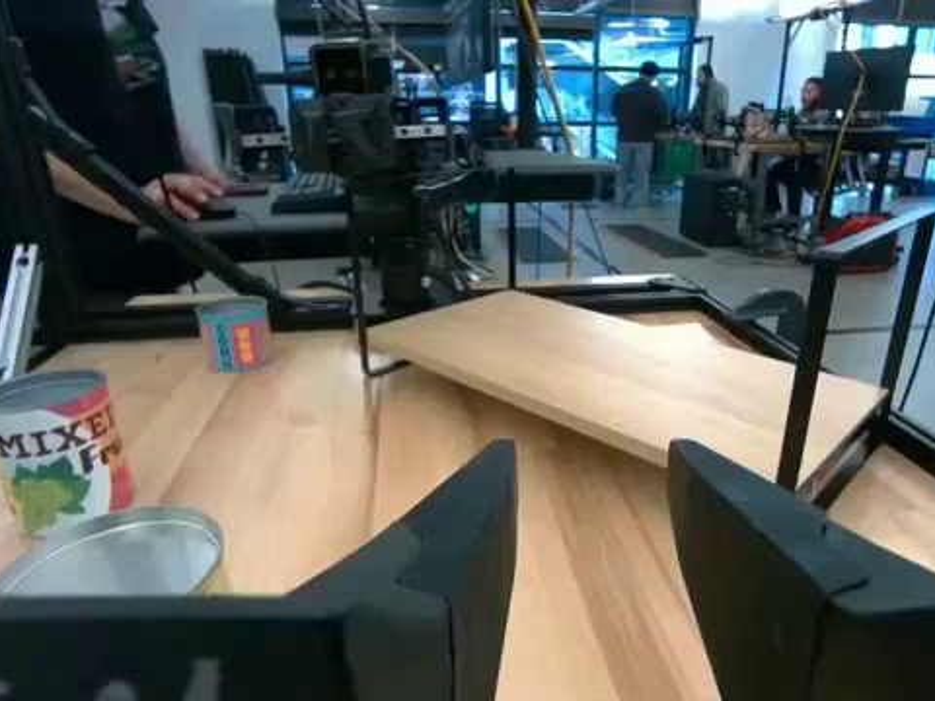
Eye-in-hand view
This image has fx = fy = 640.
The off-center distance of the can at x=45, y=411 from the gripper centerline is 28.9 cm to the left.
For the fingertips to be even with the can at x=45, y=411, the arm must advance 22.3 cm.
